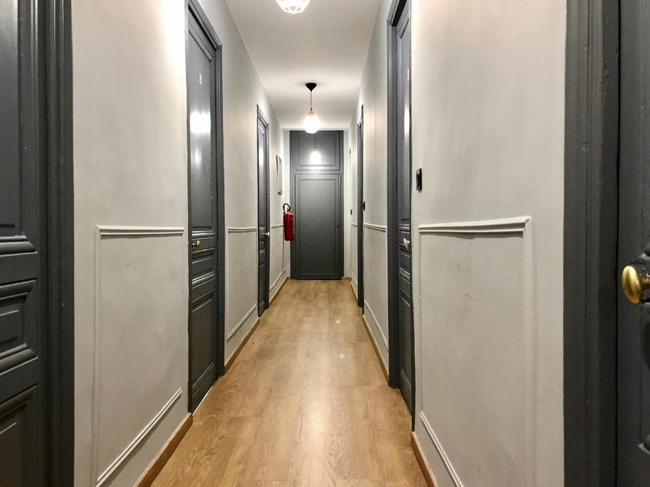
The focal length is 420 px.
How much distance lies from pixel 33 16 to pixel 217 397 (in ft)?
7.05

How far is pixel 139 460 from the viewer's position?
1631 mm

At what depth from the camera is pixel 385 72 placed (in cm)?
293

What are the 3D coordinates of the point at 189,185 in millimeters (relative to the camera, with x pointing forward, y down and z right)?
(2241, -308, -714)

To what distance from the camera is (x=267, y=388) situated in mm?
2709

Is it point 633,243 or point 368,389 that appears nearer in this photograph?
point 633,243

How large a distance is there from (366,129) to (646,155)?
3.87 meters

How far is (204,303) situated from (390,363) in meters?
1.24

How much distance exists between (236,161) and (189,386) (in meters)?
1.83

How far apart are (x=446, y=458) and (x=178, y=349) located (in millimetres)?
1320

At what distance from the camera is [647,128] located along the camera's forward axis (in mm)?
594

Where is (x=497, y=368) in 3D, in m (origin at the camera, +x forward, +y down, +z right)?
(1.03, 0.30, 0.42)

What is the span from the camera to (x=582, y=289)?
2.21 ft

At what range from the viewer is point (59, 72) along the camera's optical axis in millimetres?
1129

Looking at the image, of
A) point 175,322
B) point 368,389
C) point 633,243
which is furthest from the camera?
point 368,389

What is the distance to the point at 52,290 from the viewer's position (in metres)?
1.13

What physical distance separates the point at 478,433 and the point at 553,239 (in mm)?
658

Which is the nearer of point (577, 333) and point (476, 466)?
point (577, 333)

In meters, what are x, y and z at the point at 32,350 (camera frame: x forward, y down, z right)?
(1.07, 0.27, -0.74)

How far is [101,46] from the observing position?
1.35m

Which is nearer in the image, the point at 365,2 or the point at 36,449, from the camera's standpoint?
the point at 36,449

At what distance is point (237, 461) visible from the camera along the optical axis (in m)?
1.85

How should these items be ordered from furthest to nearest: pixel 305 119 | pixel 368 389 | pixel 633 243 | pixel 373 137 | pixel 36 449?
1. pixel 305 119
2. pixel 373 137
3. pixel 368 389
4. pixel 36 449
5. pixel 633 243
